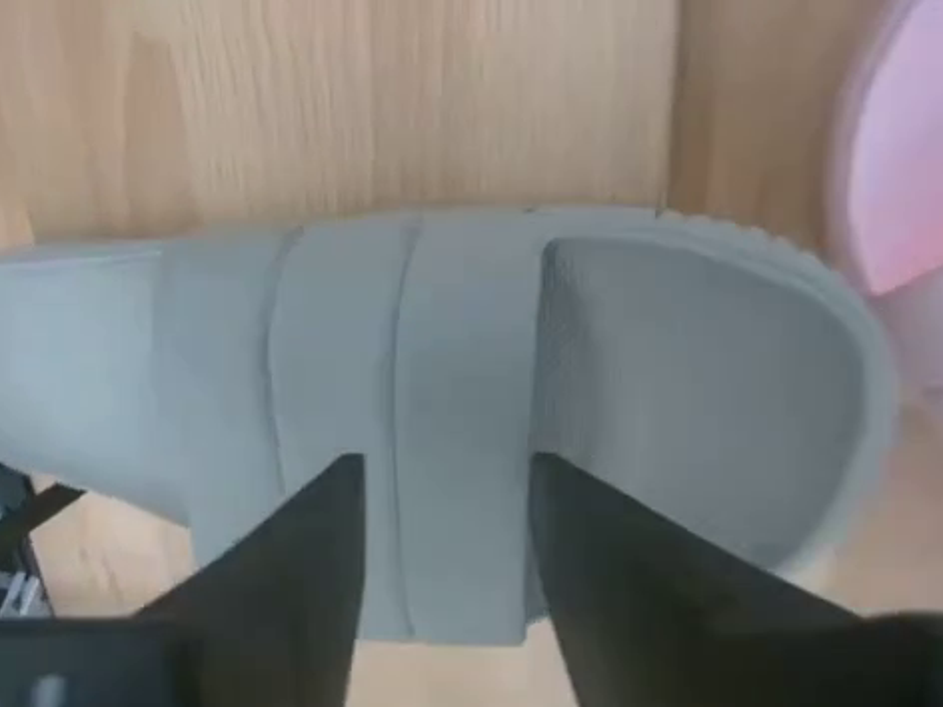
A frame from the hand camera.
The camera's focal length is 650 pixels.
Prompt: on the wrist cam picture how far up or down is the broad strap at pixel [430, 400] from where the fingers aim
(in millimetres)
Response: up by 5 millimeters

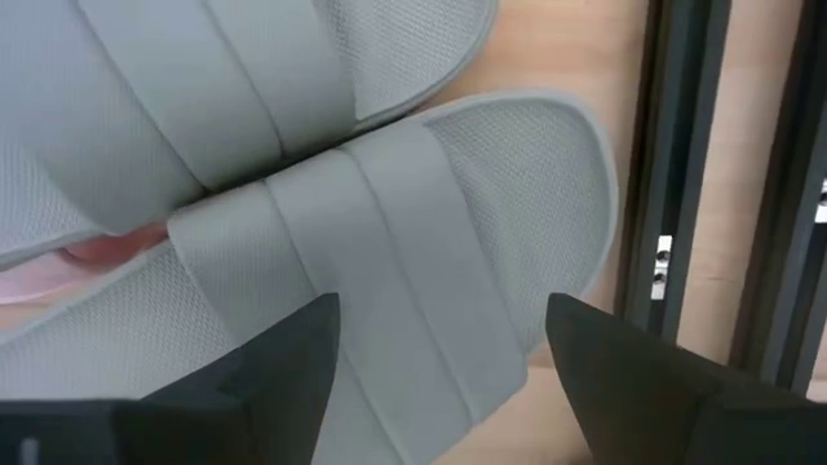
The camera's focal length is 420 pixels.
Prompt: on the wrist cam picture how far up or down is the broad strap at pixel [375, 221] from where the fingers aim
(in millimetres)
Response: up by 17 millimeters

